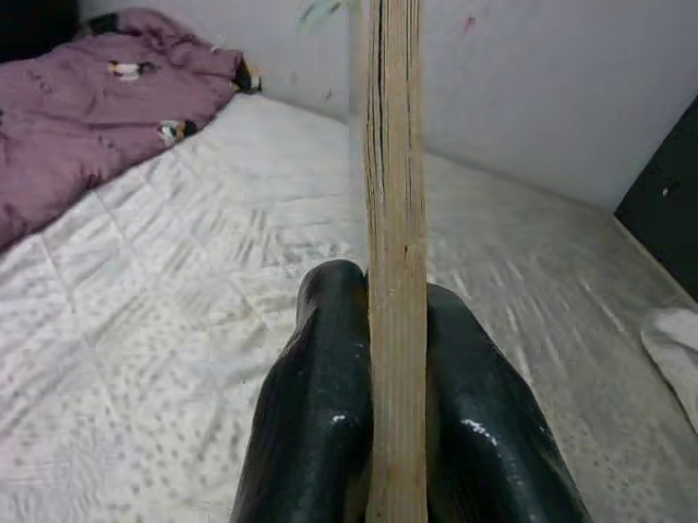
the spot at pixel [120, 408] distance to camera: 450 mm
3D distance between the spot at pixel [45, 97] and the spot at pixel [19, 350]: 684 mm
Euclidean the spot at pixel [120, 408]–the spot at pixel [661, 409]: 803 mm
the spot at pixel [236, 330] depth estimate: 580 mm
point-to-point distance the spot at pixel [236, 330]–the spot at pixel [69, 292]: 210 mm
